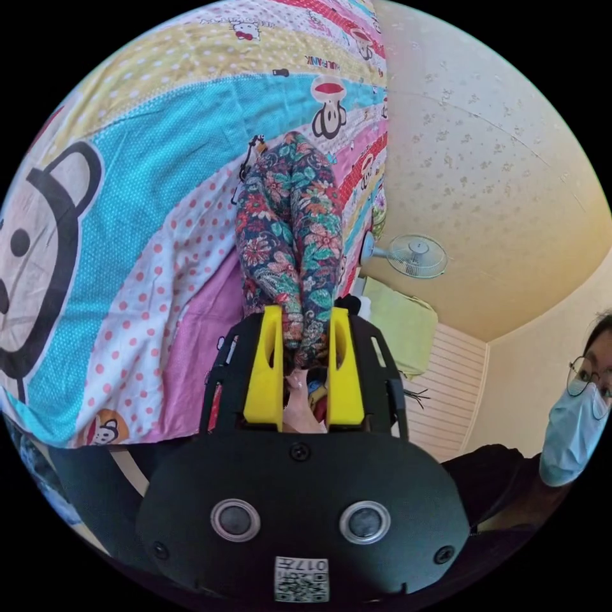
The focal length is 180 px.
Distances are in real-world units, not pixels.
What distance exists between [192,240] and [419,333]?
2.200m

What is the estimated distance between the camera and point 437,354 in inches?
76.28

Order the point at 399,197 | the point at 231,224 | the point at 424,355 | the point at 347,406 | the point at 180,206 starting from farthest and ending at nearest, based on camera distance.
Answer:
1. the point at 424,355
2. the point at 399,197
3. the point at 231,224
4. the point at 180,206
5. the point at 347,406

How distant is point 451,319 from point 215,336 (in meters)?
2.610

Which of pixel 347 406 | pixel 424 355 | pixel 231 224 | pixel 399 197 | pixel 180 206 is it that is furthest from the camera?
pixel 424 355

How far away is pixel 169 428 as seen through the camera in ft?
0.462

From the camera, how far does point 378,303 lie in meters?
1.889

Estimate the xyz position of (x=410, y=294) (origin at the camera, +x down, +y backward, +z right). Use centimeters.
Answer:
(-21.0, -193.8, 122.7)

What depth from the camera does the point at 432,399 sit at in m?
1.749

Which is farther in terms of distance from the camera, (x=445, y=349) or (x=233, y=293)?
(x=445, y=349)

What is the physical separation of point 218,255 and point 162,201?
9.3cm

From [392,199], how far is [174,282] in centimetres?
143.2

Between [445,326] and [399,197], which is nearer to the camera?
[399,197]

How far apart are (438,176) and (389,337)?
1531mm

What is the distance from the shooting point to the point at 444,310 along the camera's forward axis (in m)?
1.842

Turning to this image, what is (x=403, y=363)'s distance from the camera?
173.7 centimetres

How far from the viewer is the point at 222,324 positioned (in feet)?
0.730

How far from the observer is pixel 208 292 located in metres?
0.192

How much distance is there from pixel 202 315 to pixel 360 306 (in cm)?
50.1

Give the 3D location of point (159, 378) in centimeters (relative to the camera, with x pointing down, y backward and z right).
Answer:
(6.4, -13.1, -14.4)

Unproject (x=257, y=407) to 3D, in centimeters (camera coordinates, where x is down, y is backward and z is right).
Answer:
(3.8, -6.5, -2.0)

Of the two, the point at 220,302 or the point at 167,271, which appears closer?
the point at 167,271

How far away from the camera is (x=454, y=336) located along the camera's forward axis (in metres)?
2.006
